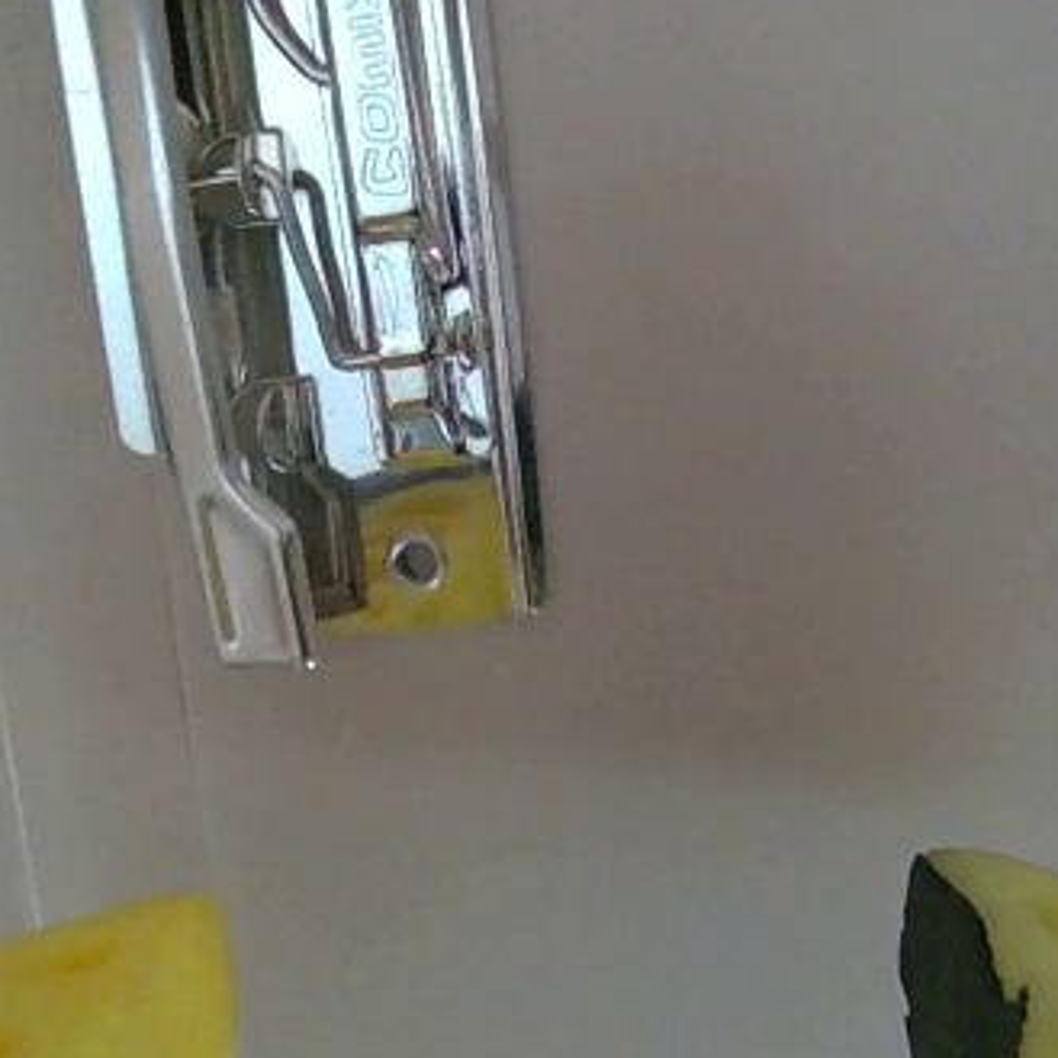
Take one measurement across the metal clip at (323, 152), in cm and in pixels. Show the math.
Physical span ~ 3.9 cm
Edges: (78, 179), (490, 134)
Span in pixels = sqrt((490 - 78)**2 + (179 - 134)**2) = 414 px
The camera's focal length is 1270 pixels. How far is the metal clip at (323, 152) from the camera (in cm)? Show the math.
Depth = focal length * physical span / span in pixels = 1270 * 3.9 / 414 = 12.0 cm
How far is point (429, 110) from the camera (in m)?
0.115
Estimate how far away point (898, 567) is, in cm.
11.9
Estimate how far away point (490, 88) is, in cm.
11.4
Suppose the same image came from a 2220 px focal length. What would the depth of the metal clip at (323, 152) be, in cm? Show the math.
Depth = focal length * physical span / span in pixels = 2220 * 3.9 / 414 = 20.9 cm
